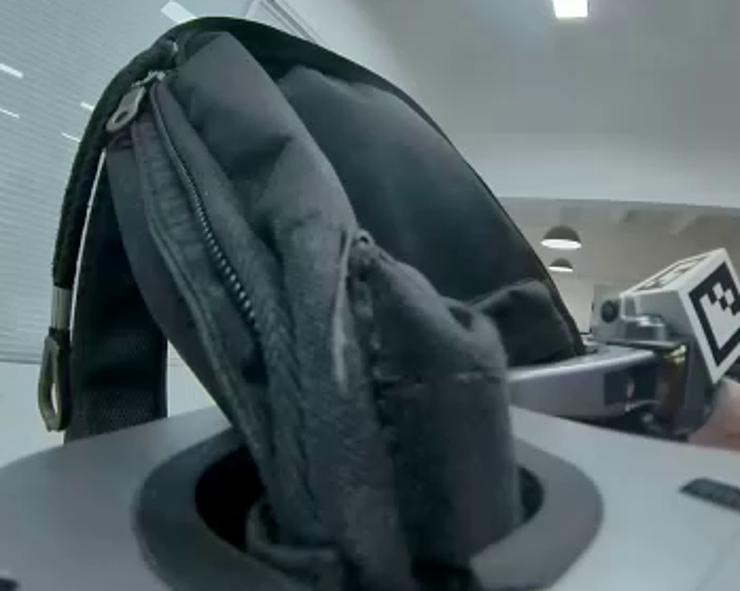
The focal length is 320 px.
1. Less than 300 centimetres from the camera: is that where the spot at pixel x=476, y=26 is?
yes
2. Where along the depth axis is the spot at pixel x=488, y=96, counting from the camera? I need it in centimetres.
Maybe 240.9 centimetres.
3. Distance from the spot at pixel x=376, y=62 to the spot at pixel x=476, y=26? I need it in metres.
0.788 metres or so.
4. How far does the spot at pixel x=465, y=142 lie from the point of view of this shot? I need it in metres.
2.661 metres from the camera.
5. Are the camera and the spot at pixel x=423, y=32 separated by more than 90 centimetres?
yes
